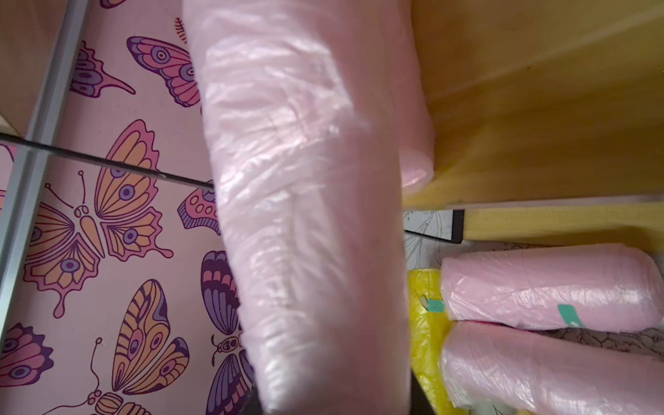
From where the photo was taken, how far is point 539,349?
0.758 ft

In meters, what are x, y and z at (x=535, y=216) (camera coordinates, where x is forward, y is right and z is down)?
(0.274, 0.171, 0.006)

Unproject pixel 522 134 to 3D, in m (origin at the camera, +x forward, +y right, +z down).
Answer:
(0.125, 0.074, -0.027)

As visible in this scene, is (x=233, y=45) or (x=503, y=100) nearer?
(x=233, y=45)

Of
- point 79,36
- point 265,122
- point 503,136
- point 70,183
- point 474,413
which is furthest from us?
point 70,183

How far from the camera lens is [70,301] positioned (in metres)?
0.468

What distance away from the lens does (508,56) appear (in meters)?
0.135

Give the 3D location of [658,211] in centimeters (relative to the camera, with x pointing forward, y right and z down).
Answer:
(21.3, 21.4, 0.2)

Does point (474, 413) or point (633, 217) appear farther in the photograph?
point (474, 413)

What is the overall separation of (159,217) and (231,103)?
502 millimetres

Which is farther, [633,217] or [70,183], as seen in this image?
[70,183]

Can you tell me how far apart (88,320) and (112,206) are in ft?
0.506

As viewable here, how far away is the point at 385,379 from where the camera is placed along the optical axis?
0.073 m

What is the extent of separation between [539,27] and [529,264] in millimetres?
171

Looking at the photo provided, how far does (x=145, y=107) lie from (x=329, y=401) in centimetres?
52.2

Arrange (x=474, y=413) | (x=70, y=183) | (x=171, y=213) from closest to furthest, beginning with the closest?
(x=474, y=413) < (x=70, y=183) < (x=171, y=213)

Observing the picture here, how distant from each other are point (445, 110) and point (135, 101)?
47.3 cm

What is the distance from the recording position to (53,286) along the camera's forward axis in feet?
1.494

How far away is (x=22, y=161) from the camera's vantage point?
0.400 meters

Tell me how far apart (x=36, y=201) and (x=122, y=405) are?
31.4 cm

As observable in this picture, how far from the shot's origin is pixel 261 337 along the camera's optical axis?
7.3 centimetres

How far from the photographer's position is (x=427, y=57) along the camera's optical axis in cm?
17.2

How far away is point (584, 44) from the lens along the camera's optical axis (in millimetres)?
113
